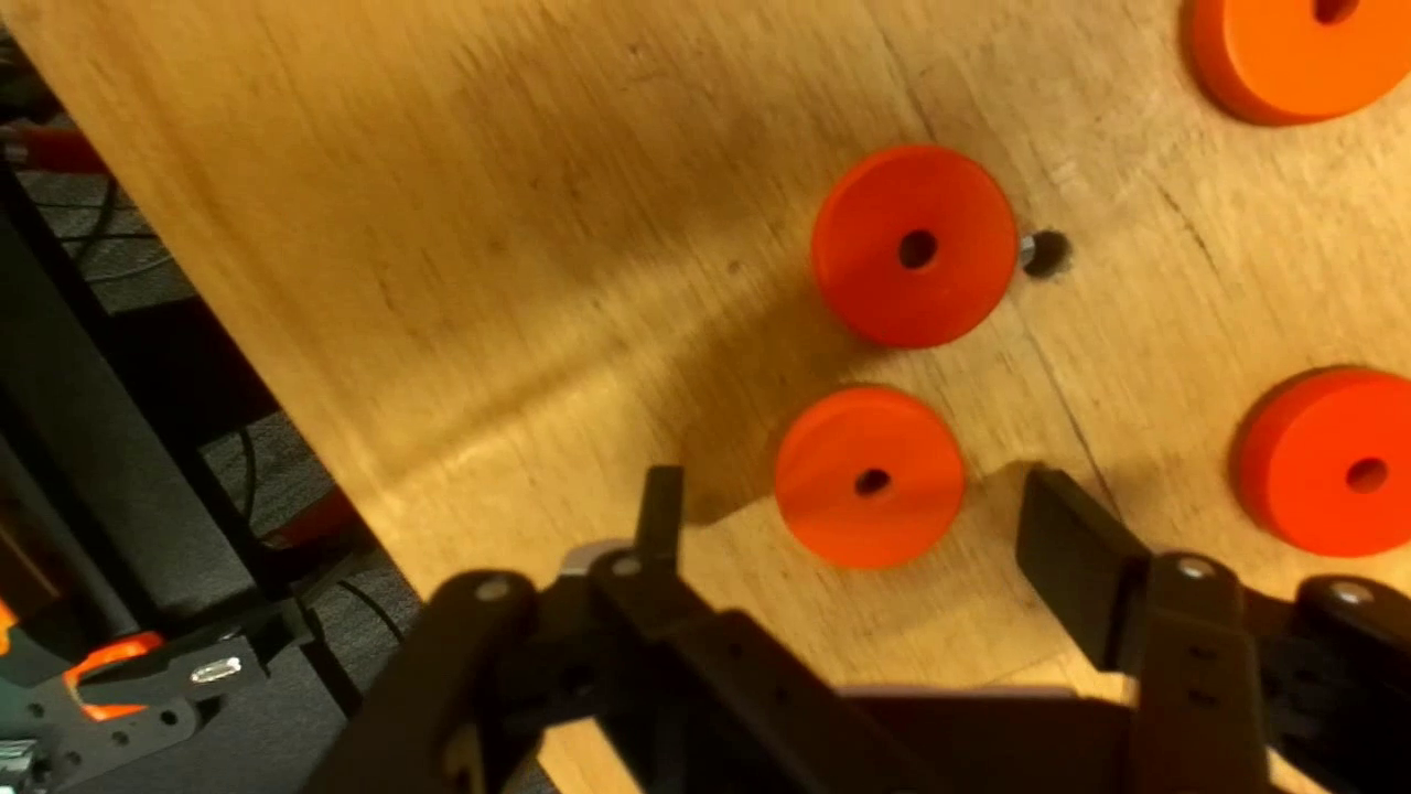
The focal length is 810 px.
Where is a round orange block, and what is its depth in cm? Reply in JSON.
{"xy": [869, 470], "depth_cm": 16.5}
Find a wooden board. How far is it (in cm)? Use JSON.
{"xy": [477, 196], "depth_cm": 15.7}
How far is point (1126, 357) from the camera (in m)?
0.16
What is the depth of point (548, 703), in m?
0.12
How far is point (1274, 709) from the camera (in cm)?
11.6
